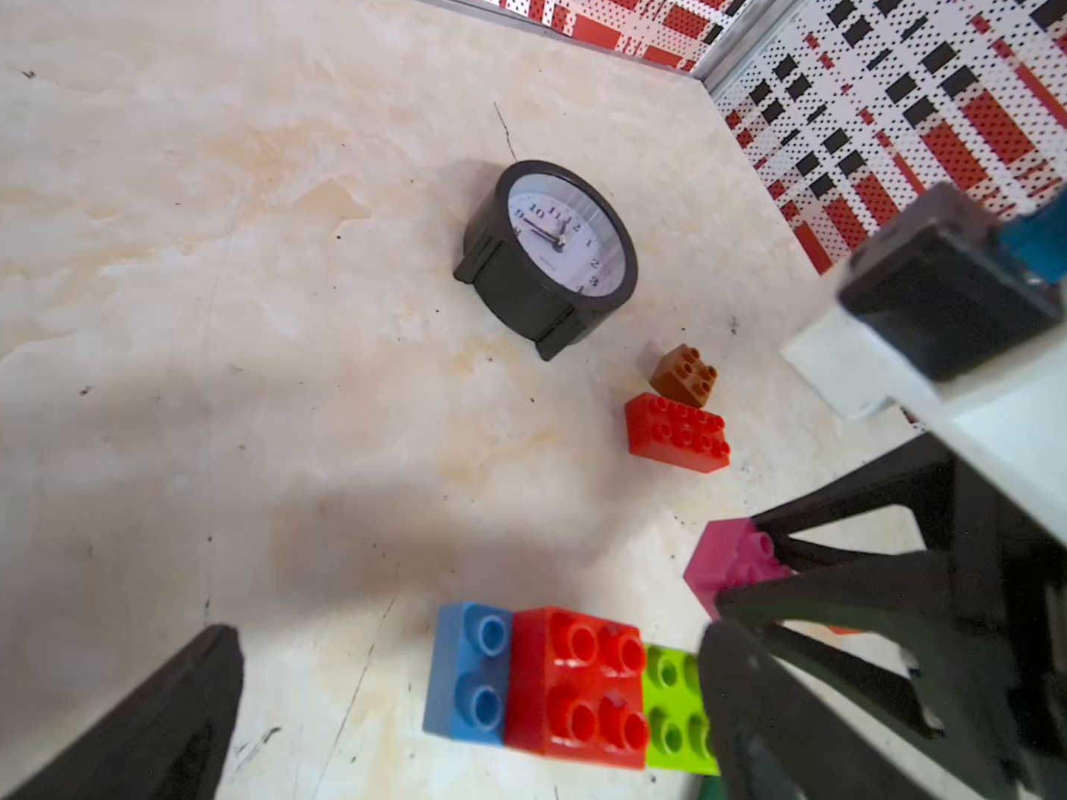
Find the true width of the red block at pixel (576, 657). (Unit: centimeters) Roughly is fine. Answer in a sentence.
I'd put it at 4 centimetres.
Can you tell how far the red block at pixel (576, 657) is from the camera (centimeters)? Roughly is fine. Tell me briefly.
13 centimetres or so.
